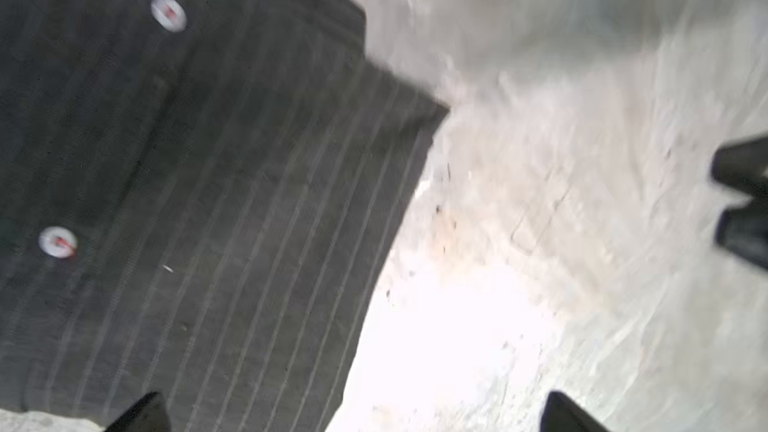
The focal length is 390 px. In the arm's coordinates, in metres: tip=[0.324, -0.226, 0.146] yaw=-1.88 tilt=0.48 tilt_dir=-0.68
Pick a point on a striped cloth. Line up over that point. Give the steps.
Striped cloth: at (221, 149)
Where the gripper would land: (308, 277)
Gap right in the picture ≈ -0.044 m
Gap up in the picture ≈ 0.065 m
Picture right, in the arm's axes = (cos(yaw), sin(yaw)) = (cos(-1.88), sin(-1.88)) = (-0.304, -0.953)
Picture up, in the arm's axes = (-sin(yaw), cos(yaw)) = (0.953, -0.304)
Move = gap right × picture right + gap up × picture up = -0.044 × (-0.304, -0.953) + 0.065 × (0.953, -0.304) = (0.075, 0.022) m
Goal = tip + move = (0.324, -0.226) + (0.075, 0.022) = (0.399, -0.204) m
Distance to move = √(0.075² + 0.022²) = 0.078 m
Lined up before moving (within 0.02 m)? 0.078 ≥ 0.02, so no
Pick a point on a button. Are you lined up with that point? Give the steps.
Button: at (167, 11)
Where the gripper would land: (308, 277)
Gap right in the picture ≈ -0.069 m
Gap up in the picture ≈ 0.127 m
Picture right, in the arm's axes = (cos(yaw), sin(yaw)) = (cos(-1.88), sin(-1.88)) = (-0.304, -0.953)
Picture up, in the arm's axes = (-sin(yaw), cos(yaw)) = (0.953, -0.304)
Move = gap right × picture right + gap up × picture up = -0.069 × (-0.304, -0.953) + 0.127 × (0.953, -0.304) = (0.142, 0.027) m
Goal = tip + move = (0.324, -0.226) + (0.142, 0.027) = (0.466, -0.199) m
Distance to move = √(0.142² + 0.027²) = 0.145 m
Lined up (within 0.02 m)? 0.145 ≥ 0.02, so no
